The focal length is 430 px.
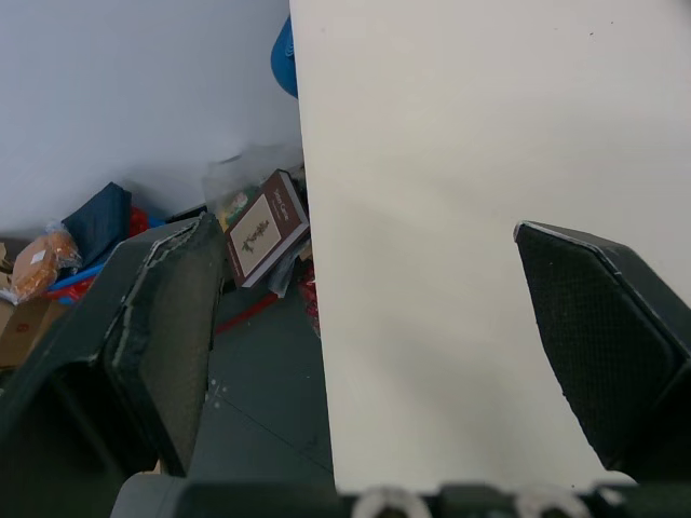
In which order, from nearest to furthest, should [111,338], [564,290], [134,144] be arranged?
[111,338], [564,290], [134,144]

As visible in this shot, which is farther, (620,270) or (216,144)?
(216,144)

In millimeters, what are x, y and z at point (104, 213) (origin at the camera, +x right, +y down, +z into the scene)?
(-490, -89, 855)

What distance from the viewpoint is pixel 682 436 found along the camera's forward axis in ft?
0.185

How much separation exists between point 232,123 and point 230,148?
0.054m

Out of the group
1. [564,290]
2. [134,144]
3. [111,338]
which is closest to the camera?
[111,338]

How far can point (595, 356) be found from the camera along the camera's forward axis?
2.77 inches

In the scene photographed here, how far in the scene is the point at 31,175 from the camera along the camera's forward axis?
85.4cm

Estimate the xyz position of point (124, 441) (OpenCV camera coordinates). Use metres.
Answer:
(-0.032, 0.027, 0.060)

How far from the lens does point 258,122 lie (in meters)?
0.832

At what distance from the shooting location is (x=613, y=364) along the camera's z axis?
0.217 feet

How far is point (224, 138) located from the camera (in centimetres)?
84.2

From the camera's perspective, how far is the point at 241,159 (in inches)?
34.64

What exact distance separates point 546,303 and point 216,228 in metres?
0.071

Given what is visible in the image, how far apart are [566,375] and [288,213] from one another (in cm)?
84.3

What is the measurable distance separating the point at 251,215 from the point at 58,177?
394 mm

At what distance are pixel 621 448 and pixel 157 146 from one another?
907 millimetres

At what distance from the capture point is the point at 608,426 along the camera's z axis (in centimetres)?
6.8

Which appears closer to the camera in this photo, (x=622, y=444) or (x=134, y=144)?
(x=622, y=444)

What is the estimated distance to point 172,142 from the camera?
0.834 m

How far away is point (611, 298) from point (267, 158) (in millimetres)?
872

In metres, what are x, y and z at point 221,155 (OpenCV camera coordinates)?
(-0.253, -0.208, 0.868)

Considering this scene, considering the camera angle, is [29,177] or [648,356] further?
[29,177]
